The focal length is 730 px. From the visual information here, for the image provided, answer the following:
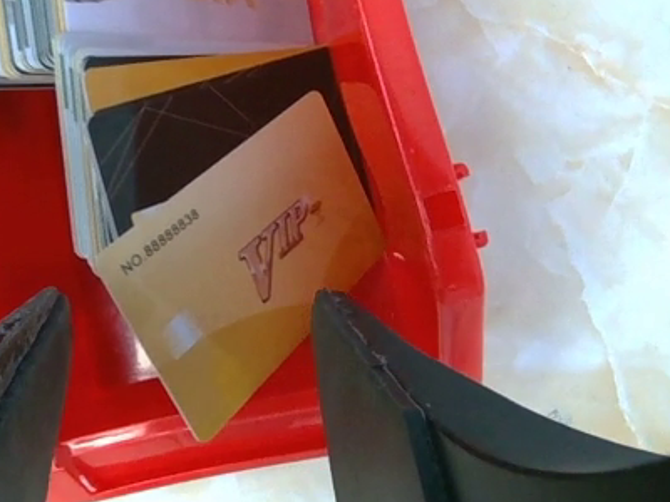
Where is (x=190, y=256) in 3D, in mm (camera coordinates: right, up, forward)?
(-34, -1, 167)

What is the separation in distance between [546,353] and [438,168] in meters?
0.10

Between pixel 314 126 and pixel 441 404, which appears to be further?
pixel 314 126

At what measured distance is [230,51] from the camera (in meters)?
0.18

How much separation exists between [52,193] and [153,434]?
0.239ft

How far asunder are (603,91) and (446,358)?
0.12 meters

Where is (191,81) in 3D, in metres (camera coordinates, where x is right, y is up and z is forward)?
(-0.035, 0.041, 0.171)

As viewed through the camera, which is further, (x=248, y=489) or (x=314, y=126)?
(x=248, y=489)

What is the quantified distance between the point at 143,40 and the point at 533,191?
4.88 inches

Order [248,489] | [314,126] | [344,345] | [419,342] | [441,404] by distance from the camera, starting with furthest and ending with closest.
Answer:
[248,489]
[314,126]
[419,342]
[344,345]
[441,404]

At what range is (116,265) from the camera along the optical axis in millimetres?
156

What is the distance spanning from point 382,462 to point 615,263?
0.15 m

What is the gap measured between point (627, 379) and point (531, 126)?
78 mm

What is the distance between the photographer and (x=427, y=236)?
14.4 cm

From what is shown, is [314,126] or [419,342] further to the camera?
[314,126]

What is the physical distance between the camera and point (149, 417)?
182 mm

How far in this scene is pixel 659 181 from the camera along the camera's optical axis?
0.23 metres

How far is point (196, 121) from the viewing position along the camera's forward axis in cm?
17.1

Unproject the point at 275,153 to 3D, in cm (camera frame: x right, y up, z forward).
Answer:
(-1.6, 2.5, 18.7)

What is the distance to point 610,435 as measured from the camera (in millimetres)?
226

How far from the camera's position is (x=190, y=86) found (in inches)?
6.70

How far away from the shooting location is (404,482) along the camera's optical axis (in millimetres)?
89

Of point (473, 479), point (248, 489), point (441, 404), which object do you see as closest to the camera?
point (473, 479)
